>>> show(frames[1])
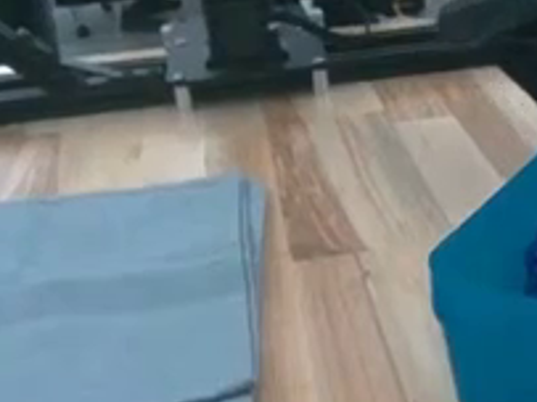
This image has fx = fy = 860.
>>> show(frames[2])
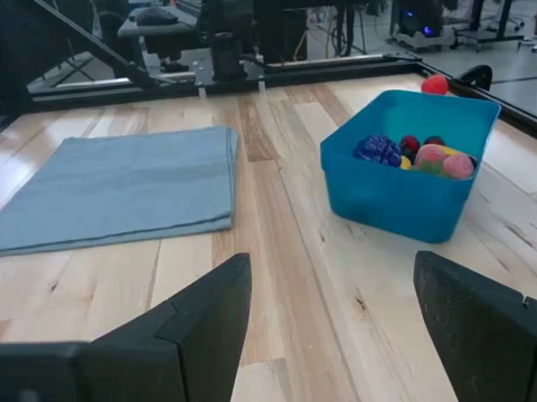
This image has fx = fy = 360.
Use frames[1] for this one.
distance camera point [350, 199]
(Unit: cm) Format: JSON {"estimate_cm": 50.5}
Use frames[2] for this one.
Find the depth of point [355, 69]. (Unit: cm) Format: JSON {"estimate_cm": 70.0}
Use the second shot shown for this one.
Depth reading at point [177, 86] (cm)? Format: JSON {"estimate_cm": 66.5}
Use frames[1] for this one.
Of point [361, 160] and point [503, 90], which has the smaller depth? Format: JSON {"estimate": "point [361, 160]"}
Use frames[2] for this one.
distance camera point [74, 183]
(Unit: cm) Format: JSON {"estimate_cm": 42.2}
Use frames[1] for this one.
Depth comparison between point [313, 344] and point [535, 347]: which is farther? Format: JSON {"estimate": "point [313, 344]"}
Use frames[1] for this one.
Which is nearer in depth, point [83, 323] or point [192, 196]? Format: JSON {"estimate": "point [83, 323]"}
